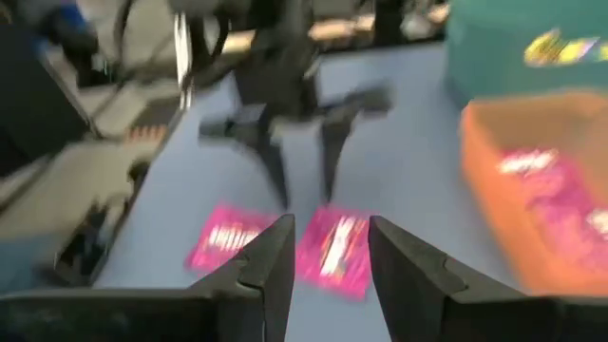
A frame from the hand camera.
Which sits nearest the claw tips: the orange bin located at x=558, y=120 or the magenta packet located at x=332, y=253?
The magenta packet
